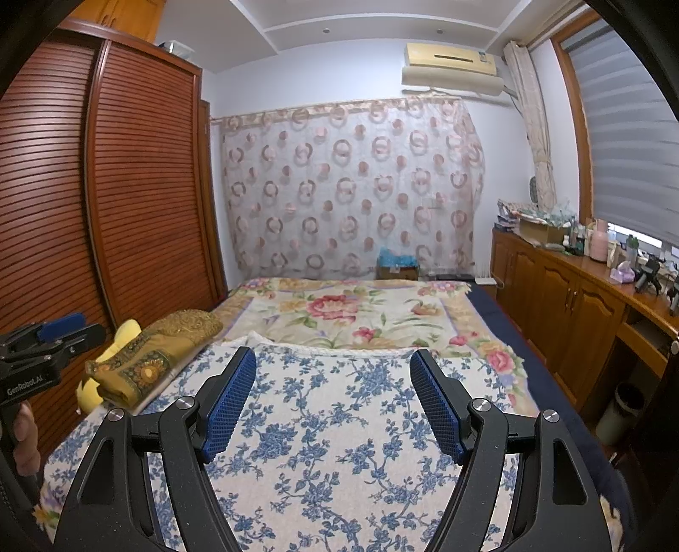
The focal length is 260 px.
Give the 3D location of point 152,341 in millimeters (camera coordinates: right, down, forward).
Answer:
(-367, 123, 437)

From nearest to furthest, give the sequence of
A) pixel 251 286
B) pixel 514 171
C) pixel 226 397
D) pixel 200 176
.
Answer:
pixel 226 397 < pixel 200 176 < pixel 251 286 < pixel 514 171

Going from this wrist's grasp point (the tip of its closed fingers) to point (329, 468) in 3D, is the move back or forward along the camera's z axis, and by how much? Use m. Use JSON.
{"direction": "forward", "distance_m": 0.125}

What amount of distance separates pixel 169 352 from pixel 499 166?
2448 mm

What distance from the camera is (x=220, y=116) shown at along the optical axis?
76.51 inches

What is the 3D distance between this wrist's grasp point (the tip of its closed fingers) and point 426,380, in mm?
53

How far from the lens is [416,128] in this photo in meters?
1.762

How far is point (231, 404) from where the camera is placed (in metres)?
0.074

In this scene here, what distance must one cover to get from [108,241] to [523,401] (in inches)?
57.64

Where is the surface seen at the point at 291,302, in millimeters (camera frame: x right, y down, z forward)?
(-214, 115, 1378)

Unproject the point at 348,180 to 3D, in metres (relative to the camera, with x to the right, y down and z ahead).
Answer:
(0.132, -0.813, 2.003)

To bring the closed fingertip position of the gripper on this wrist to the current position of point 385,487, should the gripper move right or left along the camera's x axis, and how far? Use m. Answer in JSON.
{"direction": "right", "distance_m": 0.059}

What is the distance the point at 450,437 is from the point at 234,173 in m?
2.423

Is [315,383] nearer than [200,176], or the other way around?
[315,383]

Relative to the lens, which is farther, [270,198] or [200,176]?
[270,198]

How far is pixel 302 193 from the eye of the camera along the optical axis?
208.2 cm

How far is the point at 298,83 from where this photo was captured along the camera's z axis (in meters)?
1.776

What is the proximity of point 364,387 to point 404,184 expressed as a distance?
6.212 feet

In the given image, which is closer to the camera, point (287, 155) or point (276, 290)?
point (276, 290)

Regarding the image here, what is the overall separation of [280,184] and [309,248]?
0.609 m

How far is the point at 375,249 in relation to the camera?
7.070ft

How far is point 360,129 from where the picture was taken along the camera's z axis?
1.843 meters

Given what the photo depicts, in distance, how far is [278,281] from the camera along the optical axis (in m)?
1.584

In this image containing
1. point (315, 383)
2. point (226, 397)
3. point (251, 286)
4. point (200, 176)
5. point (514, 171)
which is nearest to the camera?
point (226, 397)

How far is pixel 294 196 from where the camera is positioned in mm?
2098

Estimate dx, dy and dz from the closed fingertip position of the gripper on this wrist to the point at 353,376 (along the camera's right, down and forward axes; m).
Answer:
(0.035, 0.123, 0.288)

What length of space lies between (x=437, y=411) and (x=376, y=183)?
210.2cm
